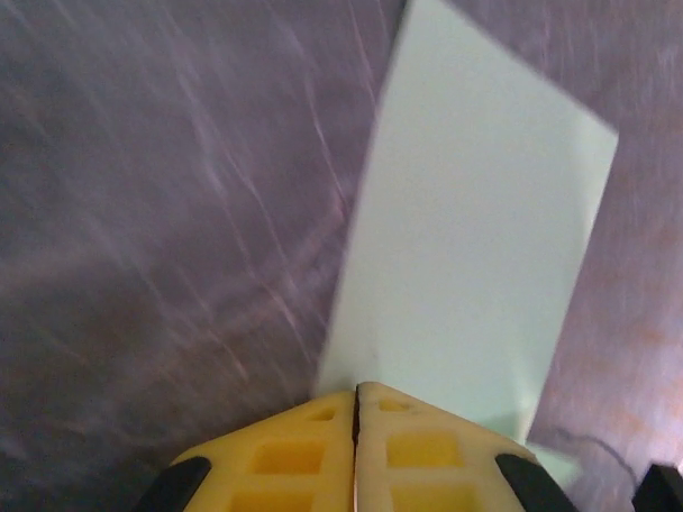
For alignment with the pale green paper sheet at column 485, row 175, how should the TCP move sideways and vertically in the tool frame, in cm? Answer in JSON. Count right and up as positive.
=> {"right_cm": 3.4, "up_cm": 3.7}
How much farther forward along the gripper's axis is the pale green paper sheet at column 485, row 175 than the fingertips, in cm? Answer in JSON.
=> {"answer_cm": 4.5}
